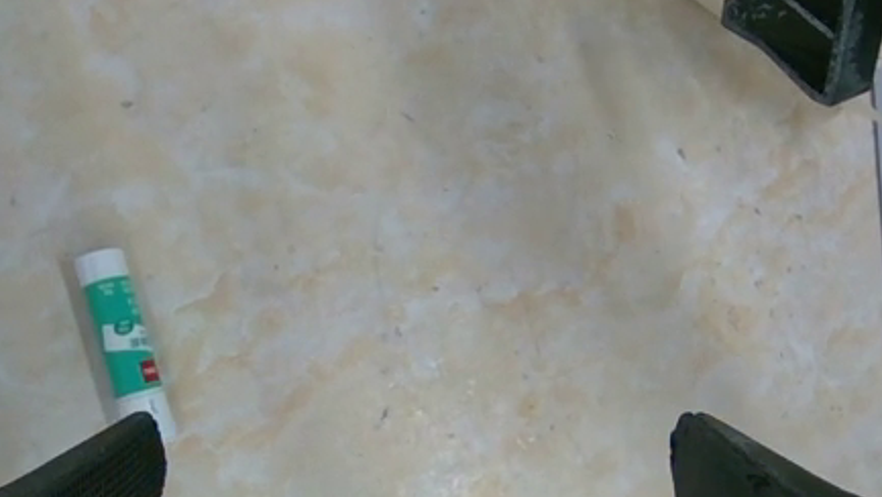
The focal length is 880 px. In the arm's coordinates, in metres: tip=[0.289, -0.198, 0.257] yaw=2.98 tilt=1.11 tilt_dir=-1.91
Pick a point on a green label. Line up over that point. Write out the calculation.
Green label: at (125, 339)
Where the gripper would land: (229, 482)
Error right in the picture ≈ -0.046 m
Error up in the picture ≈ 0.054 m
Picture right, in the arm's axes = (cos(yaw), sin(yaw)) = (cos(2.98), sin(2.98)) = (-0.987, 0.161)
Picture up, in the arm's axes = (-sin(yaw), cos(yaw)) = (-0.161, -0.987)
Move = error right * picture right + error up * picture up = -0.046 * (-0.987, 0.161) + 0.054 * (-0.161, -0.987) = (0.037, -0.061) m
New position = tip + move = (0.289, -0.198) + (0.037, -0.061) = (0.326, -0.259) m
Length of the move = sqrt(0.037^2 + (-0.061)^2) = 0.071 m
Lined up before the move (within 0.02 m)? 0.071 >= 0.02, so no
